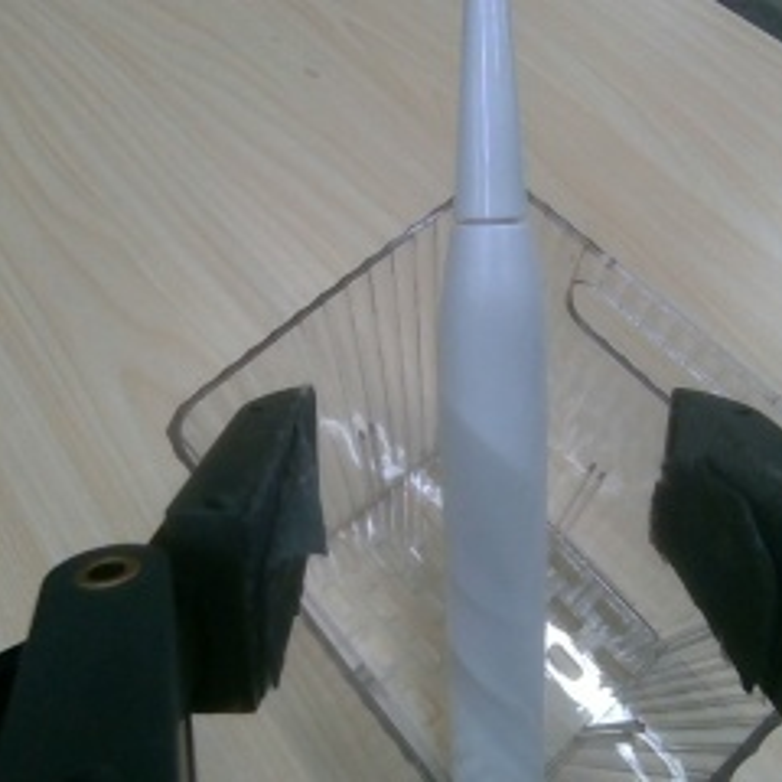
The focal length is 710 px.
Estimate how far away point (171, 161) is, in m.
0.312
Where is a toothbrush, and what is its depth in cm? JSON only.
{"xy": [490, 395], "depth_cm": 14.7}
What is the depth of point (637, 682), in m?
0.215
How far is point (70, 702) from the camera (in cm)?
5.2
